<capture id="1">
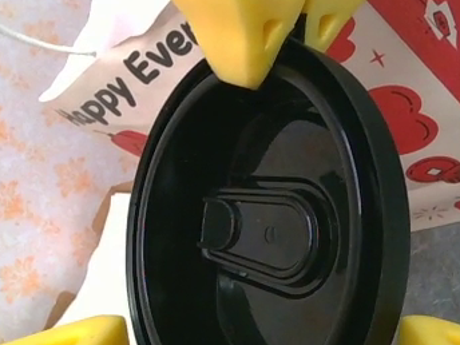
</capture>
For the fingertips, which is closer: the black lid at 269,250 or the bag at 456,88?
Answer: black lid
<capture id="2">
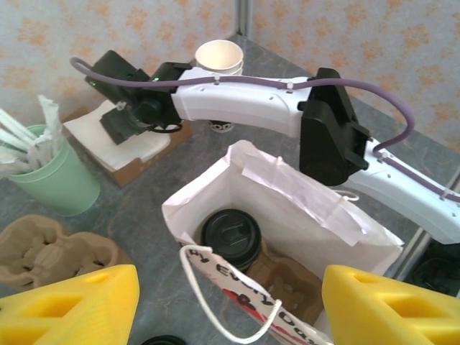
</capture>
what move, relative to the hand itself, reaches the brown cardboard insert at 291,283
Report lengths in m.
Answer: 0.103 right; 0.297 down; 0.275 forward
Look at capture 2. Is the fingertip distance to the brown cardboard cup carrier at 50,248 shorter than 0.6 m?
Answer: Yep
